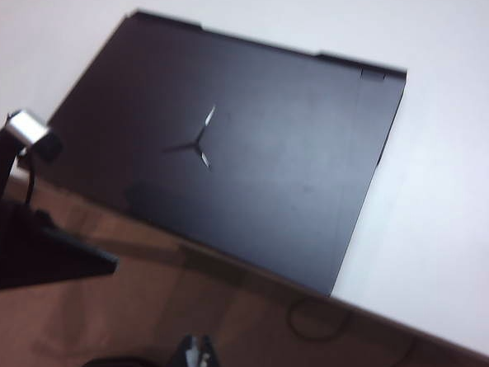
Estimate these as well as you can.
What is the fingertip distance to the laptop, in cm?
31.2 cm
